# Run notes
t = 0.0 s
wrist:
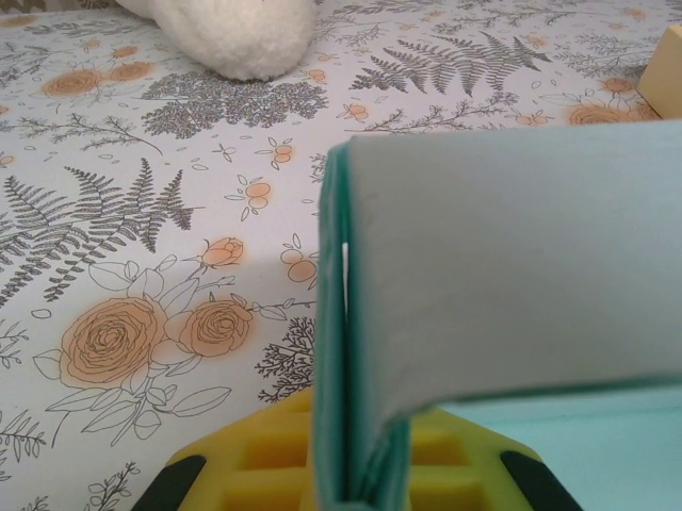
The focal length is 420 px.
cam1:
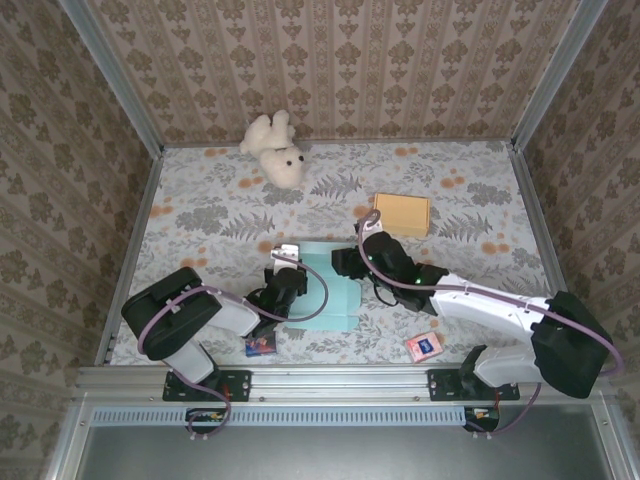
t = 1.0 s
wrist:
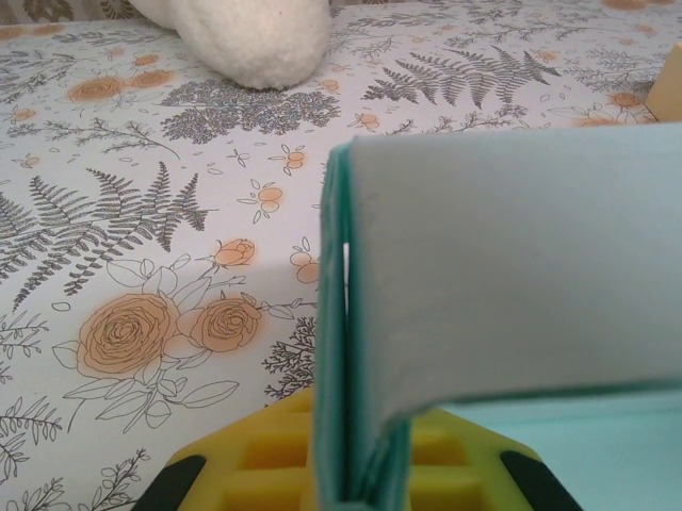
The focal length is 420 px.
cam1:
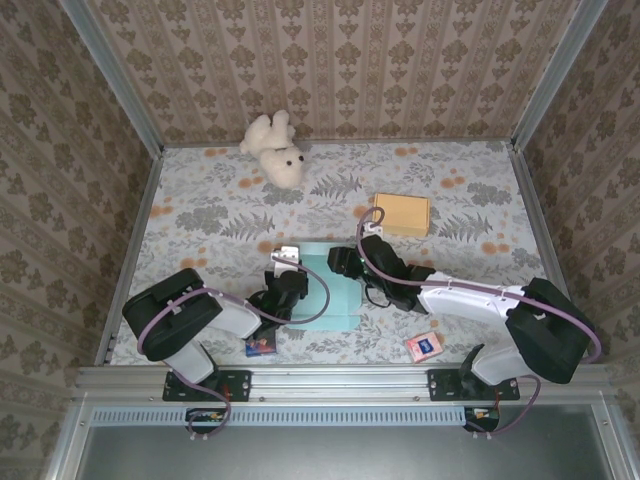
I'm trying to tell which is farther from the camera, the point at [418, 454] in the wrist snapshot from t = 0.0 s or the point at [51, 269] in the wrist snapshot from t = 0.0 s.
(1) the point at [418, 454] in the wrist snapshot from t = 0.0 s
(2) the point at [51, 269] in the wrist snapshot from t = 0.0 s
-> (2) the point at [51, 269] in the wrist snapshot from t = 0.0 s
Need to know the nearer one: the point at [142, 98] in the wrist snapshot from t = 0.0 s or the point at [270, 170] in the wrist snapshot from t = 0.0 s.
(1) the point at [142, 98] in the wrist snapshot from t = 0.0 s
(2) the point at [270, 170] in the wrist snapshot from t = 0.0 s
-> (2) the point at [270, 170] in the wrist snapshot from t = 0.0 s
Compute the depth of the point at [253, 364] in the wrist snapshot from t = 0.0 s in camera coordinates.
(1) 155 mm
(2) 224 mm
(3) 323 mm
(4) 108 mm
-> (1) 155 mm
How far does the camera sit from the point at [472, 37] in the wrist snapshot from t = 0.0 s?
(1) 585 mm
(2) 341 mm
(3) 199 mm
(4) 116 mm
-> (2) 341 mm
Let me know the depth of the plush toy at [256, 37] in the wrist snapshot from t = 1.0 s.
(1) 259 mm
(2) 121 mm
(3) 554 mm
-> (1) 259 mm
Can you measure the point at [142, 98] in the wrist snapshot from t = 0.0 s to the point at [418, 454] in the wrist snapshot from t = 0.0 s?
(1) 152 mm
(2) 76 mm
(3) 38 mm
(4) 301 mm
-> (4) 301 mm
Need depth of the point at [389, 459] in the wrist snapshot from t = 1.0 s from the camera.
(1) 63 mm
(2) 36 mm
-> (1) 63 mm
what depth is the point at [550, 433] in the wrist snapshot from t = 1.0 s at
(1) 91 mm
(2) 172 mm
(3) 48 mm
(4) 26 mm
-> (1) 91 mm
